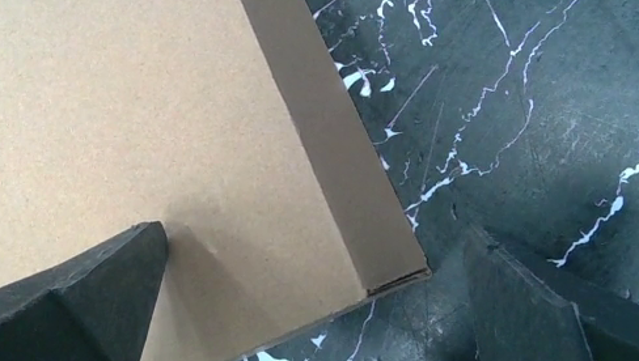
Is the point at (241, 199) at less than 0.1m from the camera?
no

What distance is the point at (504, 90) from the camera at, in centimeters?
That's 17.7cm.

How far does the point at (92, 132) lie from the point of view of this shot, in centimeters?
Somewhere near 17.2cm.

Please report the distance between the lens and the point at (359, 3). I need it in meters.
Somewhere near 0.200m.

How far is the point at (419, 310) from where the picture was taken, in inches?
Looks like 7.4in.

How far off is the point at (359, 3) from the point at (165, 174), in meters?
About 0.093m, straight-line.

